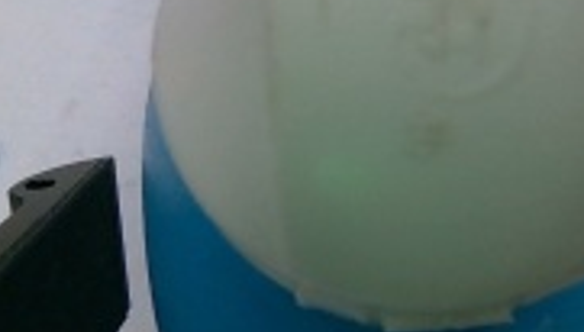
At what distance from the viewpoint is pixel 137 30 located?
0.254 m

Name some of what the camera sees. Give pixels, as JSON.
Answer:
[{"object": "white cap", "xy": [417, 85]}]

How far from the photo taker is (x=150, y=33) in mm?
253

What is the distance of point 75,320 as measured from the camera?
9.2cm

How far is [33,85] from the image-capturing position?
0.826ft

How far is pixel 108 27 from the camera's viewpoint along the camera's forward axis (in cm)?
25.5

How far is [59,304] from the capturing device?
0.287 feet
